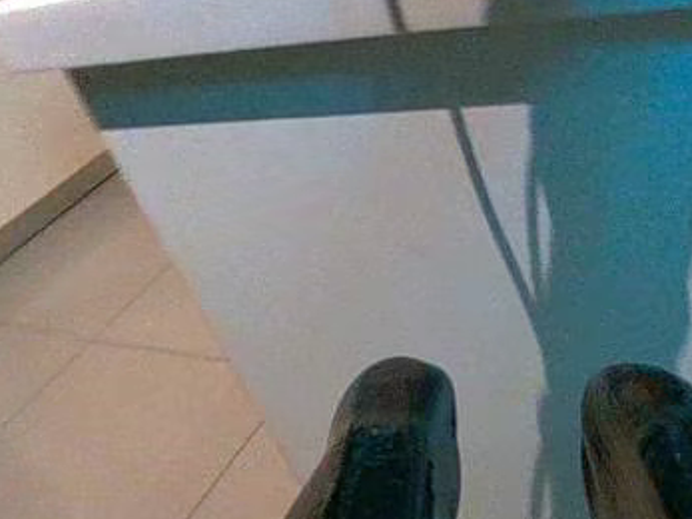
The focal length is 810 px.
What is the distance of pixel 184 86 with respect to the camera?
45.6cm

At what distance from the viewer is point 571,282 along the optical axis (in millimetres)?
396

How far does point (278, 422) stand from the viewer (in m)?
0.66

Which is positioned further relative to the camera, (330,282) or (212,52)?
(330,282)

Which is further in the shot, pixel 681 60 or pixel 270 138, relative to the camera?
pixel 270 138

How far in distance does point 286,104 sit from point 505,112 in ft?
0.40

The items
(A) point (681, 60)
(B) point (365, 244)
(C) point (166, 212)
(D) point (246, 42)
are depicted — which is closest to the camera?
(A) point (681, 60)

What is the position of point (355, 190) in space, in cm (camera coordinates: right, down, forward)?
(0.6, -3.6, 43.6)

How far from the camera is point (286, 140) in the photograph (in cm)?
44.0

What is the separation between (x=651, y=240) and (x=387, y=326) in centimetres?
19.1

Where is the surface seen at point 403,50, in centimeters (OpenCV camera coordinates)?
(2.6, -9.1, 36.2)

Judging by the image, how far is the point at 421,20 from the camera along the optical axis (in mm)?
329

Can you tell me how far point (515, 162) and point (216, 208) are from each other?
0.21m

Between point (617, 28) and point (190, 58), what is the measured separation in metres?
0.23

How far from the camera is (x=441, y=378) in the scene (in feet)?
0.32

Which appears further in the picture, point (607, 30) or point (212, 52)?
point (212, 52)

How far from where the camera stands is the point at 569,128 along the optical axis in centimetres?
34.2

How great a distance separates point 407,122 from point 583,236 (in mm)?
99

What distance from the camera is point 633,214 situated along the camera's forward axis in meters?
0.35

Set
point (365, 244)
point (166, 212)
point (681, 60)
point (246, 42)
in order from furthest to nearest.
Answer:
point (166, 212) → point (365, 244) → point (246, 42) → point (681, 60)

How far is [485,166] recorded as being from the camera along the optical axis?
1.247 feet

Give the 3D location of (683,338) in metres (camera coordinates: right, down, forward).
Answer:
(0.166, 0.038, 0.381)
